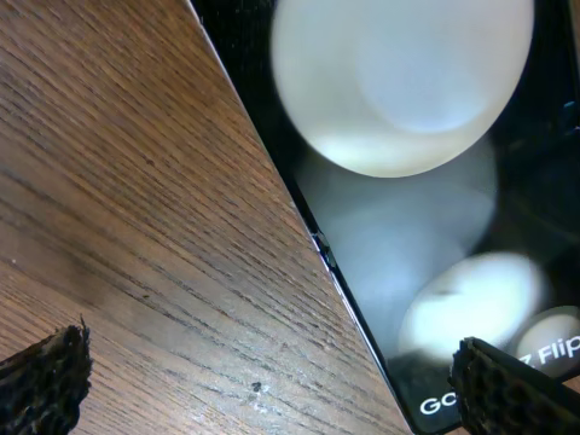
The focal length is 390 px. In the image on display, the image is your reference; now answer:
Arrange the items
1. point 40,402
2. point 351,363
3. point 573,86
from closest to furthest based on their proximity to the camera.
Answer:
point 40,402
point 573,86
point 351,363

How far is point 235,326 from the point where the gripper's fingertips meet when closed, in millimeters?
22

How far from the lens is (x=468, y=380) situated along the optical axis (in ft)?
0.31

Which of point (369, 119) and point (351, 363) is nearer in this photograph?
point (369, 119)

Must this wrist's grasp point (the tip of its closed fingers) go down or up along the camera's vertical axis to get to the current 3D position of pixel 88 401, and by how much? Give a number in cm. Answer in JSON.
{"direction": "down", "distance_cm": 2.2}

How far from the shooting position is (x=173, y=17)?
8.4 cm

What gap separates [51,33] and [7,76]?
0.54 inches

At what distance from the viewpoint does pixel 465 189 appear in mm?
101

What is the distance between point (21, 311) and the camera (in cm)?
10.3

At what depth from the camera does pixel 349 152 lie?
0.09 m

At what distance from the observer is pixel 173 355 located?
0.376 ft

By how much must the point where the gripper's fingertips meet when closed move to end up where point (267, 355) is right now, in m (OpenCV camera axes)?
(-0.003, 0.008, 0.024)

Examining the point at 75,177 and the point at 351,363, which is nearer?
the point at 75,177

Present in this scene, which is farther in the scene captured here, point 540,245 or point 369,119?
point 540,245

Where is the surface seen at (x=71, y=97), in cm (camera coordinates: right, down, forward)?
(-4.9, -2.7, 8.7)

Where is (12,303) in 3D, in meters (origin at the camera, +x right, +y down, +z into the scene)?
(-0.074, 0.023, 0.102)

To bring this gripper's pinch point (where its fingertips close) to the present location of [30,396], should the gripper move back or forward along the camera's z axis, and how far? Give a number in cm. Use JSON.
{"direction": "back", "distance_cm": 2.2}

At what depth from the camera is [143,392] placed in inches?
4.64

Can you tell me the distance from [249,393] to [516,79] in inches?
4.50

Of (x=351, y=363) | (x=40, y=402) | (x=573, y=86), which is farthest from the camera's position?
(x=351, y=363)

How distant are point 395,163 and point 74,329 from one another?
3.77 inches

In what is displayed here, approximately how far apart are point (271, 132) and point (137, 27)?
0.04 m

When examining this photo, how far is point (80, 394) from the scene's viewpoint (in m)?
0.09

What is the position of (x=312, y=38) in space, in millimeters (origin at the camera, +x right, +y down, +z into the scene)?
(5, -38, 83)

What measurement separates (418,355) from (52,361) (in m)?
0.10

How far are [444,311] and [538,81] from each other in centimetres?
6.4

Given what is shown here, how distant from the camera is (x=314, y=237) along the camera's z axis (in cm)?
10.2
